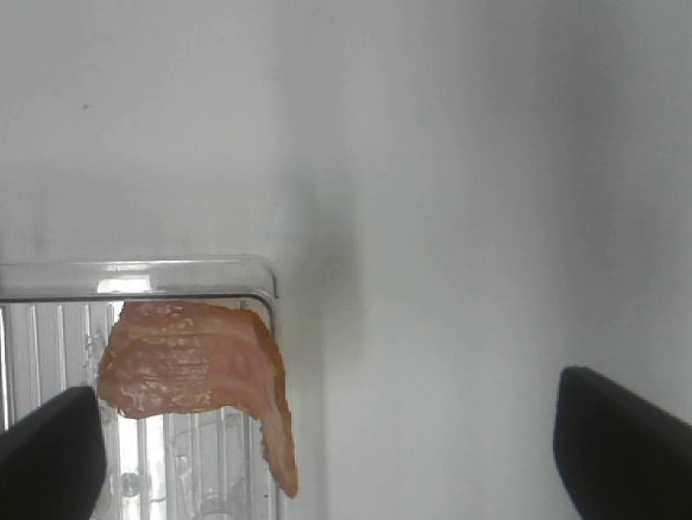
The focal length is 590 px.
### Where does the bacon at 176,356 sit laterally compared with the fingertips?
It's 2.3 in to the left.

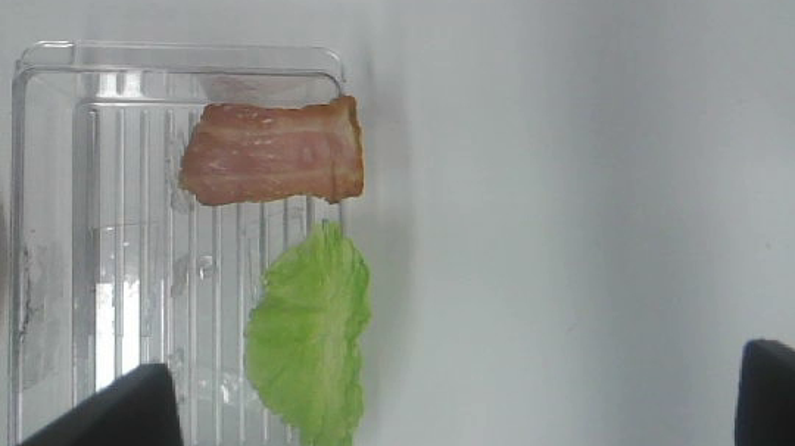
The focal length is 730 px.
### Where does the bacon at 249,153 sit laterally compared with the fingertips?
It's 3.5 in to the left.

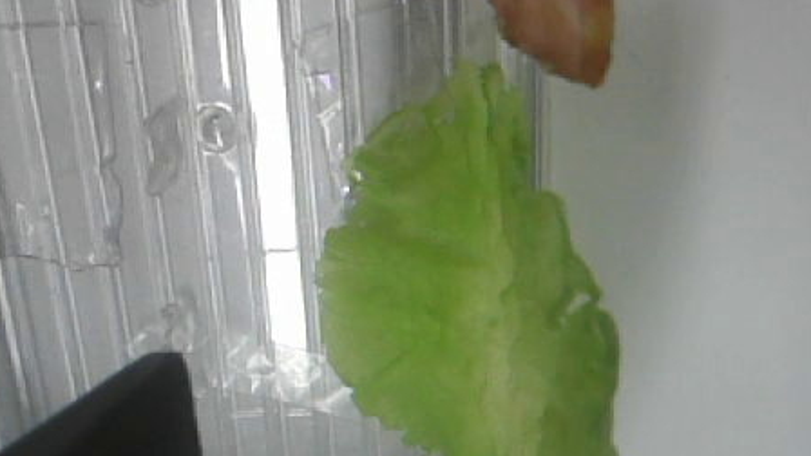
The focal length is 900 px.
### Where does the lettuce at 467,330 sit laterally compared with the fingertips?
It's 0.4 in to the left.

